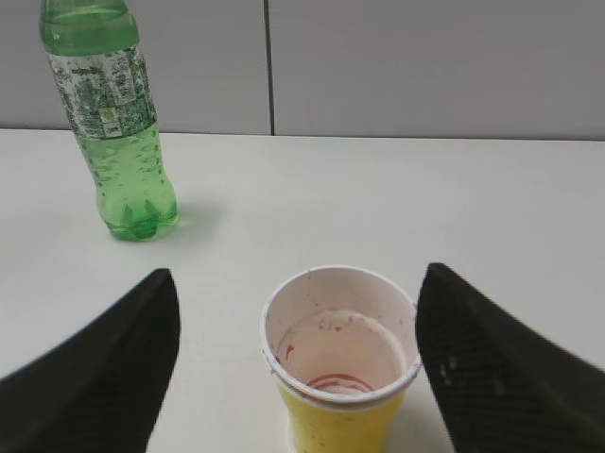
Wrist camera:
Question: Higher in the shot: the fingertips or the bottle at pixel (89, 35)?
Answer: In the shot, the bottle at pixel (89, 35) appears higher than the fingertips.

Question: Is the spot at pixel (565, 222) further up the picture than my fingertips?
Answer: Yes.

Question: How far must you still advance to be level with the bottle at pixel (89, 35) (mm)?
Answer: The bottle at pixel (89, 35) is 198 millimeters ahead.

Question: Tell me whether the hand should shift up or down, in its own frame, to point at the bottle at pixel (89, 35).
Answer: You'd move up.

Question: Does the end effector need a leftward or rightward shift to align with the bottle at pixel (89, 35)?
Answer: From what I can see, left.

